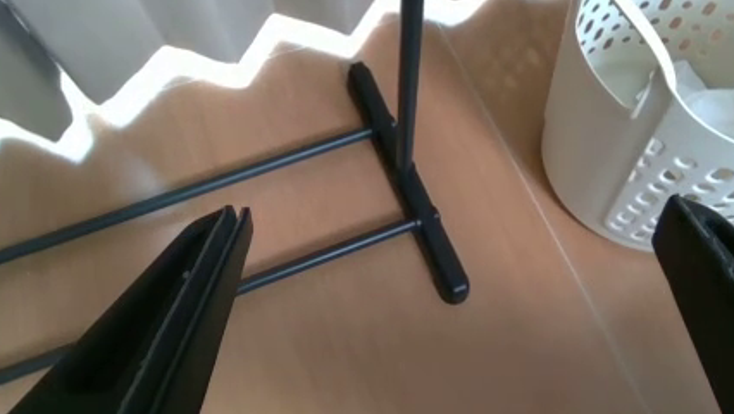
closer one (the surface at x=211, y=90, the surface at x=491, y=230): The surface at x=491, y=230
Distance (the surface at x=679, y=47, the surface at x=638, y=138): 40.2 centimeters
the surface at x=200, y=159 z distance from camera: 88.4 centimeters
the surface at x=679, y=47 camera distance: 84.8 centimeters
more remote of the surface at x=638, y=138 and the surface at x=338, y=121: The surface at x=338, y=121
